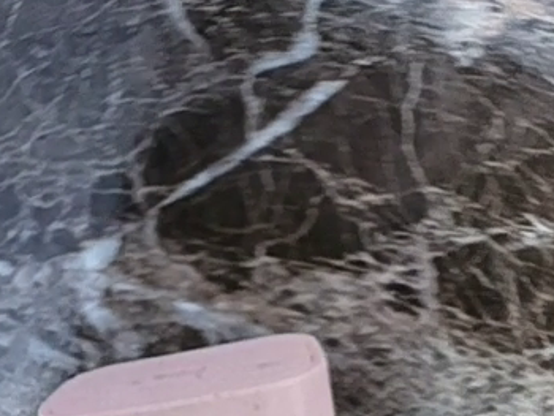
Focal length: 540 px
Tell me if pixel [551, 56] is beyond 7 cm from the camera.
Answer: Yes
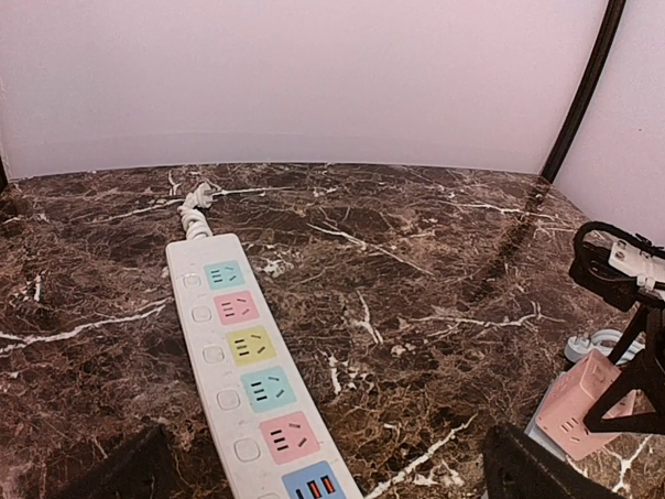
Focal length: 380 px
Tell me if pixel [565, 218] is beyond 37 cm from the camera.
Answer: Yes
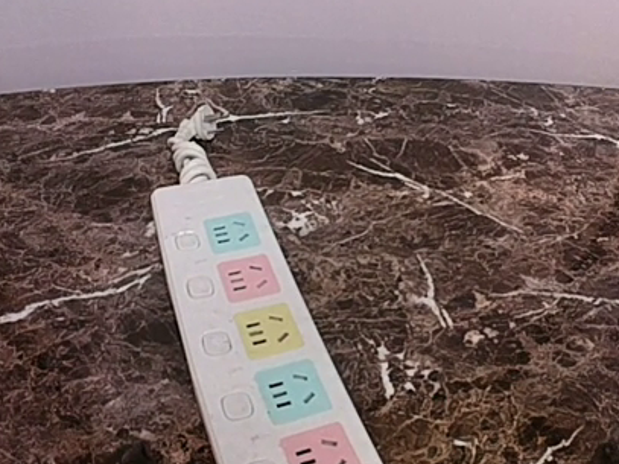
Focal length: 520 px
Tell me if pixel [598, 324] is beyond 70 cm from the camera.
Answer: No
